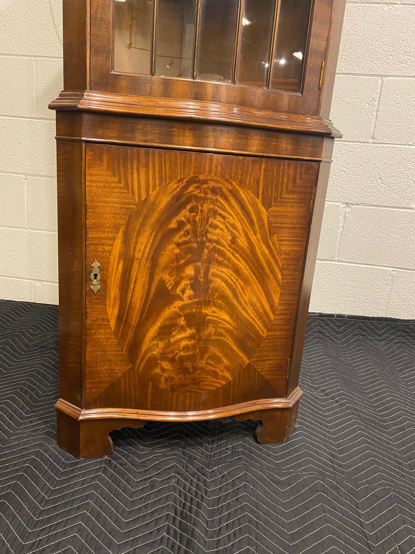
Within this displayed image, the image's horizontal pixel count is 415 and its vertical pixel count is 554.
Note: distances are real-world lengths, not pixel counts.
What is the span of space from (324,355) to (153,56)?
131cm

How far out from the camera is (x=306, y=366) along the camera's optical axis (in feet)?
5.51

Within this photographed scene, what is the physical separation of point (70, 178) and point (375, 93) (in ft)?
4.43

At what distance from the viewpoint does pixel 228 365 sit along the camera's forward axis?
1.09 m

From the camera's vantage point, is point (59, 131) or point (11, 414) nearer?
point (59, 131)

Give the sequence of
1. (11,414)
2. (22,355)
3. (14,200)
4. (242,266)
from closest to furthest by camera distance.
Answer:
(242,266), (11,414), (22,355), (14,200)

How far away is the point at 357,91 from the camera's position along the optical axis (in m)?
1.73

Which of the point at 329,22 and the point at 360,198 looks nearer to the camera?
the point at 329,22

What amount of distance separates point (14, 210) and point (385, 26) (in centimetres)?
171

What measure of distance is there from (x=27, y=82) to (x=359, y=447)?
183cm

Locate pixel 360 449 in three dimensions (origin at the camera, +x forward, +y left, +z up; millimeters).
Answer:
(1217, -434, -488)

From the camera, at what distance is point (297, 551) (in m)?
0.88

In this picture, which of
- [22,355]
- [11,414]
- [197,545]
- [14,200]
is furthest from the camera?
[14,200]

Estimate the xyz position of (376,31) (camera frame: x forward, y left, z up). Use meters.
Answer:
(1.67, -0.66, 0.95)

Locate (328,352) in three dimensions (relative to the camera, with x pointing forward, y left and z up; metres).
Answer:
(1.79, -0.50, -0.31)

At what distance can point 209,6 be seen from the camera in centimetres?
90

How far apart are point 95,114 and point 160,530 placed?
87 cm

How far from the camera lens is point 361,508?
1.00 meters

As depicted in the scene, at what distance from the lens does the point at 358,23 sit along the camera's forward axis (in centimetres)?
167

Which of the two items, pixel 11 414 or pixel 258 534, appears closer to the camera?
pixel 258 534

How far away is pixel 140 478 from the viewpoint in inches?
40.7

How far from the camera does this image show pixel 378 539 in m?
0.93

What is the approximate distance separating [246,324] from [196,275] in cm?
19
